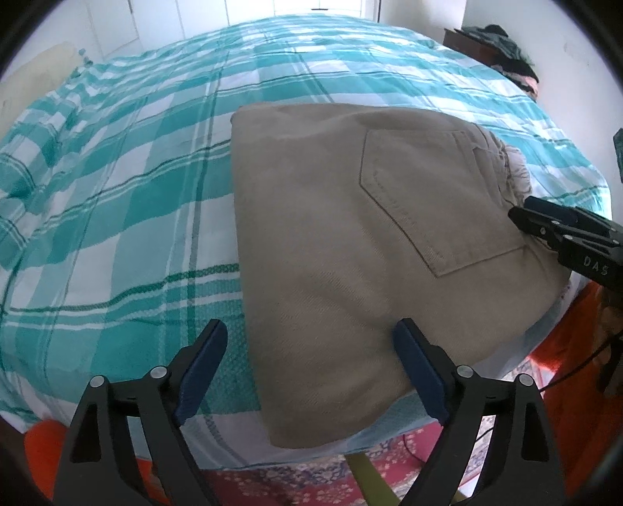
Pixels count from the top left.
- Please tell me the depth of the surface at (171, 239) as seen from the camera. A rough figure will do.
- 17 cm
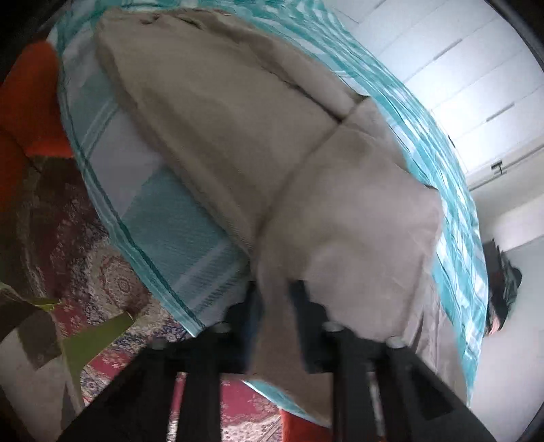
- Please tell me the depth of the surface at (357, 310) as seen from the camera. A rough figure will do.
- 12 cm
